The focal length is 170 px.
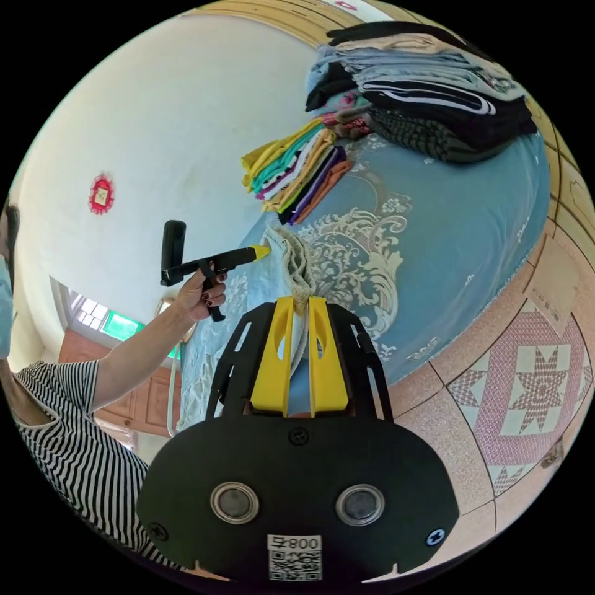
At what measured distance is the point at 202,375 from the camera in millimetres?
852

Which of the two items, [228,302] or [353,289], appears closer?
[353,289]

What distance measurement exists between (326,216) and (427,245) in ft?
1.236

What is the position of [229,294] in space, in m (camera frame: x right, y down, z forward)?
(-0.447, -0.054, 1.045)

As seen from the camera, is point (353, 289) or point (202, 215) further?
point (202, 215)

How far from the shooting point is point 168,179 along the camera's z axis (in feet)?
2.292

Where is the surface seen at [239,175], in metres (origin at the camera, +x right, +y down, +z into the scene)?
(-0.359, -0.760, 0.838)

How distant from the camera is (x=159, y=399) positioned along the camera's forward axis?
6.160 ft

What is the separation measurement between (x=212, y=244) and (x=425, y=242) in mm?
1312

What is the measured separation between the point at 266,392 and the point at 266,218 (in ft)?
3.678

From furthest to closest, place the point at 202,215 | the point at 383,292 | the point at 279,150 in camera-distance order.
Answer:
the point at 202,215, the point at 279,150, the point at 383,292

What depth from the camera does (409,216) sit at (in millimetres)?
344

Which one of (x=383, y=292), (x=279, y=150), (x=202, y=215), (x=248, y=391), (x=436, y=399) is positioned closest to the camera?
(x=248, y=391)

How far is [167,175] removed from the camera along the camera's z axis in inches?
26.60

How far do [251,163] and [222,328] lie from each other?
34.27 inches

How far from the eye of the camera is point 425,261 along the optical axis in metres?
0.304

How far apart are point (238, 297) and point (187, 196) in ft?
2.434

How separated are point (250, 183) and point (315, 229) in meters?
0.315

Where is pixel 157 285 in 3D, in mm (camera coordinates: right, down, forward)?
(-1336, -166, 1299)

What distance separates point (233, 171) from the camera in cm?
80.8

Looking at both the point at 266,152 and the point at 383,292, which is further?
the point at 266,152

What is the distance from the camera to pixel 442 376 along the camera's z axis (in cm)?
69.9

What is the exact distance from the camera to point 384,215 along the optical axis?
0.399m
